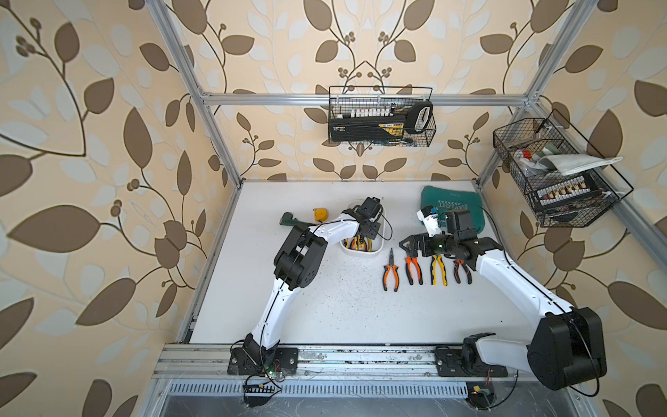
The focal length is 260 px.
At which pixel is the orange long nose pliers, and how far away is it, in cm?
(387, 267), 93.5 cm
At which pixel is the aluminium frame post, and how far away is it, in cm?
(160, 12), 72.7 cm
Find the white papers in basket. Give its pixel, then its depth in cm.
(566, 164), 64.8 cm
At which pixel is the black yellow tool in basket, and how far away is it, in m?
(398, 122), 0.823 m
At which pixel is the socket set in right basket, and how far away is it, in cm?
(571, 190), 67.6 cm
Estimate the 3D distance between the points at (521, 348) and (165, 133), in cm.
106.3
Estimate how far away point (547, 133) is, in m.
0.821
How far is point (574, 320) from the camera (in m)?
0.446
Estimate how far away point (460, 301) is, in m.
0.874
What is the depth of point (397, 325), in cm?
83.7
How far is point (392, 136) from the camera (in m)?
0.871
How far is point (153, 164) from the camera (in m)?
0.725
